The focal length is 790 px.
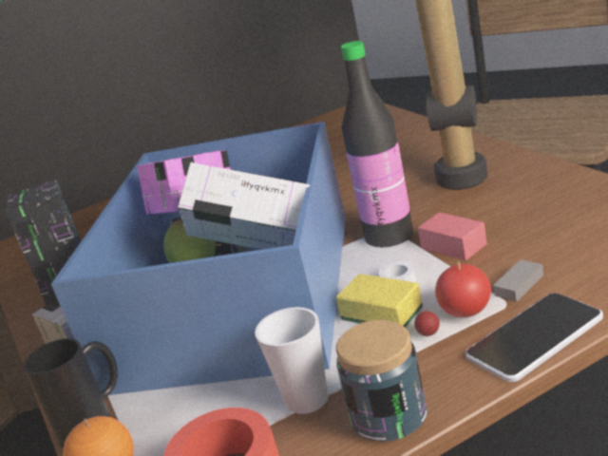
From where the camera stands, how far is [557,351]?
2.904 feet

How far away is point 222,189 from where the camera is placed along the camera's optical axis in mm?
1011

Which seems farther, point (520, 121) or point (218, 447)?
point (520, 121)

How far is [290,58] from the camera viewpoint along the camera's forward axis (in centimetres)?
171.7

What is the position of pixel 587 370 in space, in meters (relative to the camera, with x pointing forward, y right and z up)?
(1.941, 0.698, -0.352)

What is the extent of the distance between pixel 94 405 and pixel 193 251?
0.293 m

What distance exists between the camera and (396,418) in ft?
2.628

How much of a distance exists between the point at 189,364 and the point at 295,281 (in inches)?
7.18

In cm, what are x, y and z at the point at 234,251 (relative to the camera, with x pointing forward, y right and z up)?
(123.2, -10.9, -3.6)

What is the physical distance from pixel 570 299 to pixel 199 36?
96.9cm

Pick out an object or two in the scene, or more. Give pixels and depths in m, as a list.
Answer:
- phone [533, 336]: 0.908 m
- block [518, 280]: 0.997 m

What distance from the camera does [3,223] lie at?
1.539 m

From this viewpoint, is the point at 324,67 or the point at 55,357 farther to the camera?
the point at 324,67

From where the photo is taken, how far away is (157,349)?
95.9 cm

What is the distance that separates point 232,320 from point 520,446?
3.558 ft

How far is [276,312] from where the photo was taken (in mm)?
892

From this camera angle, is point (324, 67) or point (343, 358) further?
point (324, 67)

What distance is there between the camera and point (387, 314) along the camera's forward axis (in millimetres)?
982
